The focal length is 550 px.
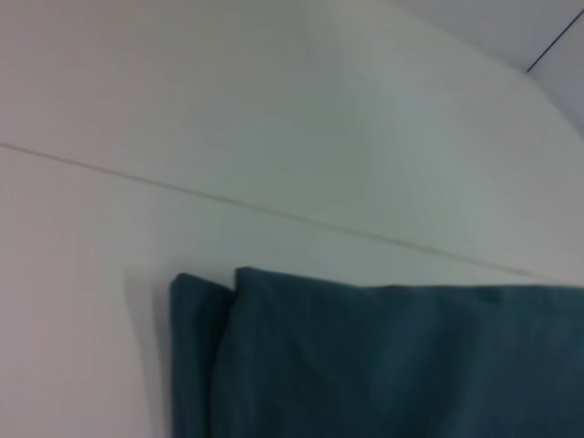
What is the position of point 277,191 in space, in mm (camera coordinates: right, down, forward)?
(-6, -22, 385)

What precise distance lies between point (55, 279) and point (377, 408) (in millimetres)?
171

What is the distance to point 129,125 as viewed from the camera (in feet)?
1.15

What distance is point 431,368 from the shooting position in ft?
1.11

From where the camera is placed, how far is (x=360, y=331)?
325 millimetres

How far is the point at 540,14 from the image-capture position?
1.00m

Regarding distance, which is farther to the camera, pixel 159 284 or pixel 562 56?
pixel 562 56

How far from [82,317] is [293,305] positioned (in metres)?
0.11

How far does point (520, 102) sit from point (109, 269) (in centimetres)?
86.3

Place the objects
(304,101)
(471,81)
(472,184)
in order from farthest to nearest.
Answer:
(471,81) > (472,184) > (304,101)

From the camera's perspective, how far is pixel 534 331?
0.43 metres

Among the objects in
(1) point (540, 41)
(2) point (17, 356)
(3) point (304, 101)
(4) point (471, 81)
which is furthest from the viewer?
(1) point (540, 41)

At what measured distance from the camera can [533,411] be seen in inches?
14.25

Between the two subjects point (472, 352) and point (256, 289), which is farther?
point (472, 352)

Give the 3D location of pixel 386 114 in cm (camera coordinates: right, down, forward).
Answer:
(10.6, -11.5, 59.0)

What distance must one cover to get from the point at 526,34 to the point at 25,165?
3.245 ft

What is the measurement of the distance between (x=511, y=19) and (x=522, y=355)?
78.5 cm

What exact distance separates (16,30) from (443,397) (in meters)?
0.34

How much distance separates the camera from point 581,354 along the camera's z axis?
1.470ft

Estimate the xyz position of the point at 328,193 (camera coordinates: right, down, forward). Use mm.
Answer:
(31, -22, 418)

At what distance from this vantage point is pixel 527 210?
613 millimetres

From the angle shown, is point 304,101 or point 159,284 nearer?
point 159,284

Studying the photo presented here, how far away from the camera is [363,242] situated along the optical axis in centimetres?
39.8
